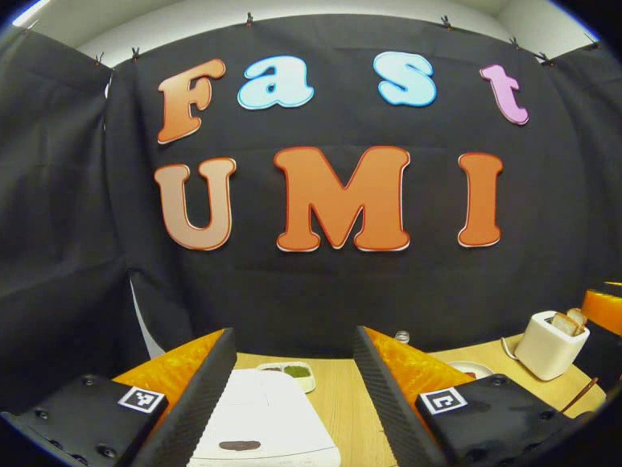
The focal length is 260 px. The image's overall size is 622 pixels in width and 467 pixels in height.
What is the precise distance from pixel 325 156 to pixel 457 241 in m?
0.432

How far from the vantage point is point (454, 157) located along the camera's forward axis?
0.576 meters

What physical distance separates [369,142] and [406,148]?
9.8 cm

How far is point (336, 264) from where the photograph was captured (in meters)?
0.661

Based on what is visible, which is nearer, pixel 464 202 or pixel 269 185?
pixel 464 202

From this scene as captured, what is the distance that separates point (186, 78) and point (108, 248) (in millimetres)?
806

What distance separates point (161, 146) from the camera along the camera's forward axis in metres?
0.766

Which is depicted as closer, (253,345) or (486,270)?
(486,270)

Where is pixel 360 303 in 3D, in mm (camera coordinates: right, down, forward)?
(133, 212, 660)

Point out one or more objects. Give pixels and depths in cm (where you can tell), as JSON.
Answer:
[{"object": "white rice cooker", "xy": [259, 443]}, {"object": "wooden table", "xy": [353, 419], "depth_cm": 41.8}]

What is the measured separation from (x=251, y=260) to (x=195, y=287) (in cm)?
27.0

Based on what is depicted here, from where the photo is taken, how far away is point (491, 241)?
1.919 ft

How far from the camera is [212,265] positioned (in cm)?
75.1

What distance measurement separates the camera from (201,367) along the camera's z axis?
0.095m

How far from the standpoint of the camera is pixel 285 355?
0.725 metres

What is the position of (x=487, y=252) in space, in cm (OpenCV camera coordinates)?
(48.9, 6.1, 59.0)

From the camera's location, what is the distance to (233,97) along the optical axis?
2.260ft

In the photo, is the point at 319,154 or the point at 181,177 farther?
the point at 181,177
